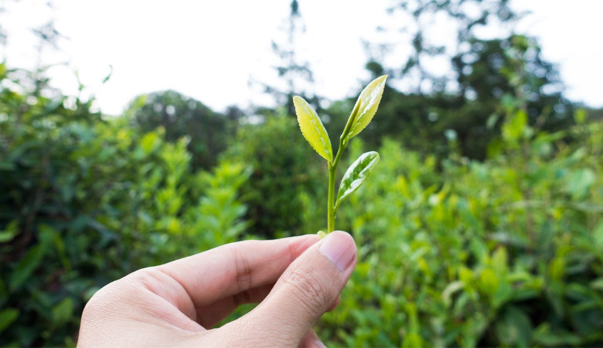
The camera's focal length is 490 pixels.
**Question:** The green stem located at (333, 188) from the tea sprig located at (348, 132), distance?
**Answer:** ~0.9 inches

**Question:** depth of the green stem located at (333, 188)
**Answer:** ~7.7 inches

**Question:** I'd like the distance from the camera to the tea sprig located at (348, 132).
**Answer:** ~7.8 inches

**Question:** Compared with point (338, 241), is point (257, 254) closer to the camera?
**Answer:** No

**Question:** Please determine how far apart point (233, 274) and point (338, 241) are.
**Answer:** ~3.4 inches

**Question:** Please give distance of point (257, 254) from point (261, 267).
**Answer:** ~0.3 inches

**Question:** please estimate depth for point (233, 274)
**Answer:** ~11.0 inches

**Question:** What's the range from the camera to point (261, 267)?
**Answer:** ~11.2 inches

